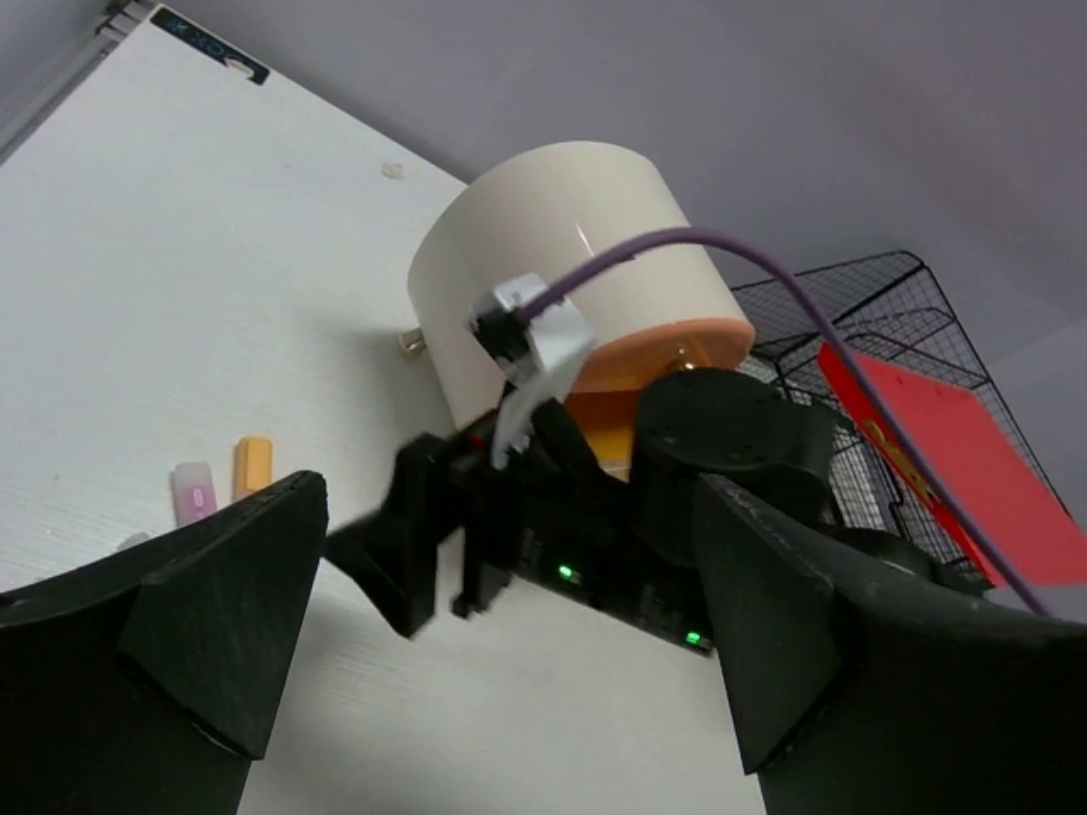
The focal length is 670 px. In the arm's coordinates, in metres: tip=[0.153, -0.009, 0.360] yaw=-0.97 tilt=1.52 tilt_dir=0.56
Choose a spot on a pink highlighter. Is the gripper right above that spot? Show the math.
Pink highlighter: pixel (194, 491)
Spot straight below the gripper: (175, 733)
Offset right in the picture ≈ -0.033 m (as if seen from straight overhead; perspective puts the point's pixel right of the landing spot)
Offset up in the picture ≈ 0.145 m
Picture right, in the arm's axes = (cos(yaw), sin(yaw)) = (cos(-0.97), sin(-0.97)) = (0.565, -0.825)
Picture up, in the arm's axes = (-sin(yaw), cos(yaw)) = (0.825, 0.565)
Move = offset right × picture right + offset up × picture up = -0.033 × (0.565, -0.825) + 0.145 × (0.825, 0.565) = (0.101, 0.109) m
Target = tip + move = (0.153, -0.009) + (0.101, 0.109) = (0.254, 0.100) m
Distance to move = √(0.101² + 0.109²) = 0.149 m
Lined up (within 0.02 m)? 0.149 ≥ 0.02, so no
